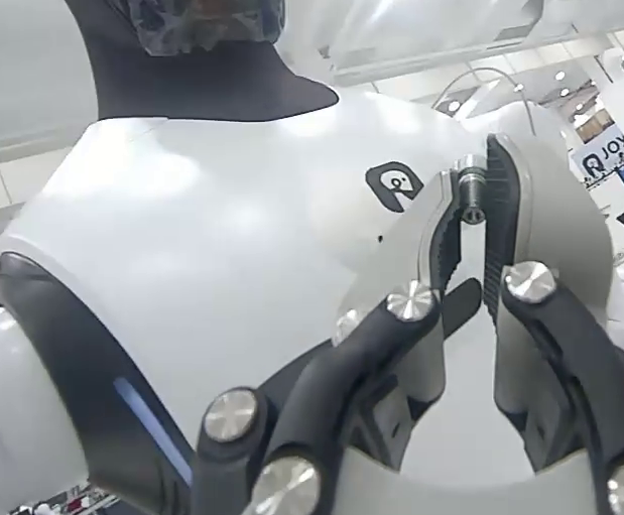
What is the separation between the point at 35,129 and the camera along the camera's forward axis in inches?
170.31

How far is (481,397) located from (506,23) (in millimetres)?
5978

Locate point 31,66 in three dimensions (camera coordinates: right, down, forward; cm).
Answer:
(-197.6, -135.8, 376.8)

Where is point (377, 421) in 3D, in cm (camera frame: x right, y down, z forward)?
(1.2, 2.8, 8.6)

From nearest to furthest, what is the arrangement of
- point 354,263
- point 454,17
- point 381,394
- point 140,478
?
point 381,394, point 354,263, point 140,478, point 454,17

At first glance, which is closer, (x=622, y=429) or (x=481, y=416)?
(x=622, y=429)

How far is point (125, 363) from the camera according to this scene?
251 millimetres

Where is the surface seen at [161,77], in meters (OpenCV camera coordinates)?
(-0.099, -0.120, 0.340)

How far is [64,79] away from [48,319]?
430.5 cm

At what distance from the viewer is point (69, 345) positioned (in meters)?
0.27

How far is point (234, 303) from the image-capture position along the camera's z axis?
0.810 ft

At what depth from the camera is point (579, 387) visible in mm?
68

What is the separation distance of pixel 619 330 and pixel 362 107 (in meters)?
0.41

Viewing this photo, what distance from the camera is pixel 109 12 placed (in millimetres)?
332

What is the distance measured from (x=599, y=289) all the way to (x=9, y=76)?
176.94 inches

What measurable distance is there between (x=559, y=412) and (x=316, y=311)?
0.17 meters

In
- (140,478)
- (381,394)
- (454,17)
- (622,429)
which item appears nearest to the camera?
(622,429)

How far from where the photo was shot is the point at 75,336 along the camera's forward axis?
0.863 feet

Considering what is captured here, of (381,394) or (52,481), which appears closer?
(381,394)

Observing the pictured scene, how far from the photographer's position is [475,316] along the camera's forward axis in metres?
0.27

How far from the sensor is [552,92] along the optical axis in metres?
5.42

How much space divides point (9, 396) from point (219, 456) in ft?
0.77

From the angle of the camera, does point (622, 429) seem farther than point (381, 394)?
No
